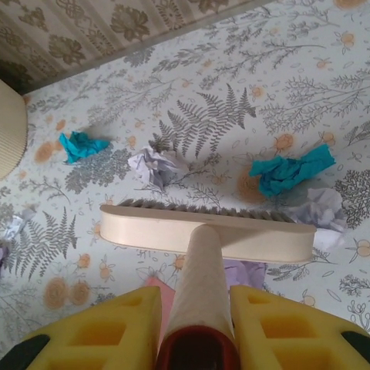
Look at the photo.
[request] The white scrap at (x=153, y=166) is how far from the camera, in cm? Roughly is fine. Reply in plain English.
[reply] Looks like 36 centimeters.
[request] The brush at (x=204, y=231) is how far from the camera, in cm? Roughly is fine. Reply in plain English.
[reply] Looks like 19 centimeters.
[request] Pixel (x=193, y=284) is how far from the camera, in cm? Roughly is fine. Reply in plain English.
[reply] Looks like 10 centimeters.
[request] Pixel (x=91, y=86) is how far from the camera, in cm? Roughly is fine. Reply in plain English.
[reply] Looks like 52 centimeters.
